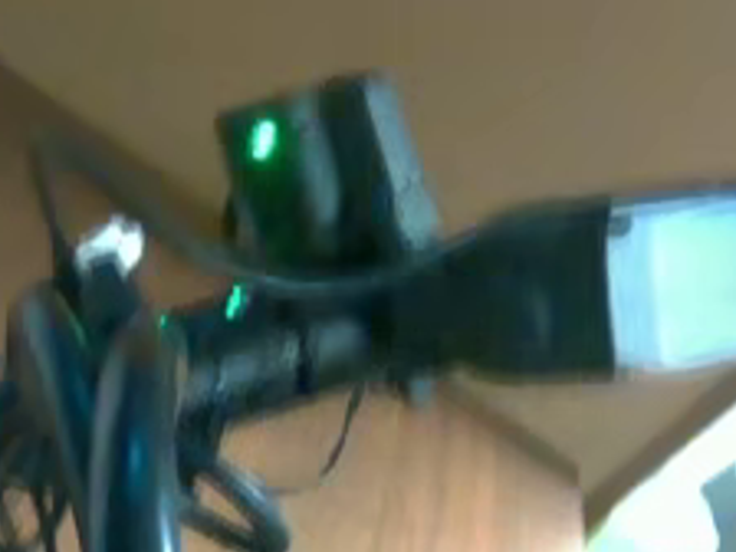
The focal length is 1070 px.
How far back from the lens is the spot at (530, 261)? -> 38.7cm
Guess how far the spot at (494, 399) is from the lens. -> 101.0cm
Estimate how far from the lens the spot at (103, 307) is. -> 40.1cm
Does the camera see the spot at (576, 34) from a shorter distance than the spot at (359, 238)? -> no
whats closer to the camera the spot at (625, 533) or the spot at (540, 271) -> the spot at (540, 271)
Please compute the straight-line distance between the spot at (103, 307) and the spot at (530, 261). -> 15.7cm
